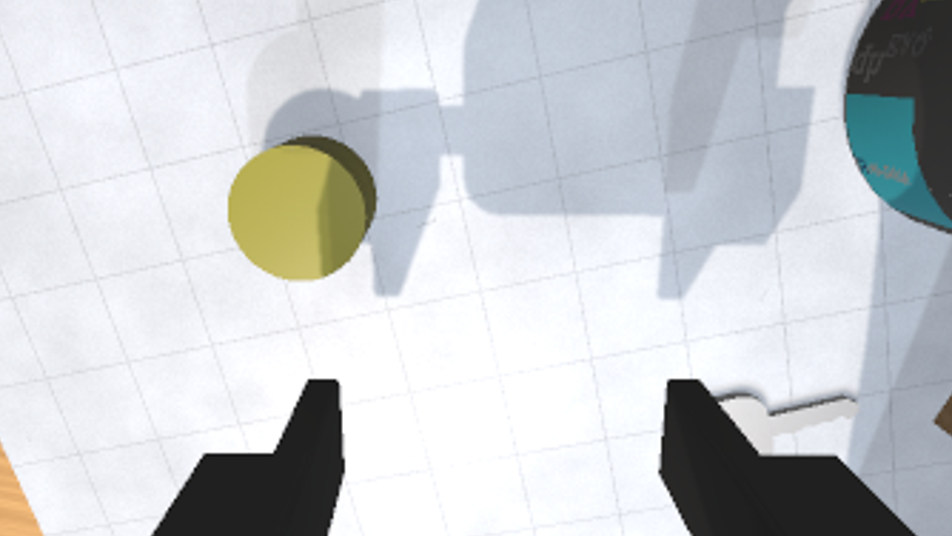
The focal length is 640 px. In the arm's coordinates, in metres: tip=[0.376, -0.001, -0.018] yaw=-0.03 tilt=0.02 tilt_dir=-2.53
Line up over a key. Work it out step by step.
Key: pixel (785, 417)
Going straight down, the gripper lands at: (491, 339)
Gap right in the picture ≈ 0.083 m
Gap up in the picture ≈ -0.023 m
Picture right, in the arm's axes = (cos(yaw), sin(yaw)) = (cos(-0.03), sin(-0.03)) = (1.000, -0.030)
Picture up, in the arm's axes = (-sin(yaw), cos(yaw)) = (0.030, 1.000)
Move = gap right * picture right + gap up * picture up = 0.083 * (1.000, -0.030) + (-0.023) * (0.030, 1.000) = (0.082, -0.025) m
Goal = tip + move = (0.376, -0.001) + (0.082, -0.025) = (0.458, -0.026) m
Length of the move = sqrt(0.082^2 + (-0.025)^2) = 0.086 m
Lined up to begin with (within 0.02 m)? 0.086 >= 0.02, so no
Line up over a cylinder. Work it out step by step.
Cylinder: pixel (303, 206)
Going straight down, the gripper lands at: (491, 339)
Gap right in the picture ≈ -0.045 m
Gap up in the picture ≈ 0.043 m
Picture right, in the arm's axes = (cos(yaw), sin(yaw)) = (cos(-0.03), sin(-0.03)) = (1.000, -0.030)
Picture up, in the arm's axes = (-sin(yaw), cos(yaw)) = (0.030, 1.000)
Move = gap right * picture right + gap up * picture up = -0.045 * (1.000, -0.030) + 0.043 * (0.030, 1.000) = (-0.044, 0.044) m
Goal = tip + move = (0.376, -0.001) + (-0.044, 0.044) = (0.332, 0.043) m
Length of the move = sqrt((-0.044)^2 + 0.044^2) = 0.062 m
Lined up to begin with (within 0.02 m)? 0.062 >= 0.02, so no
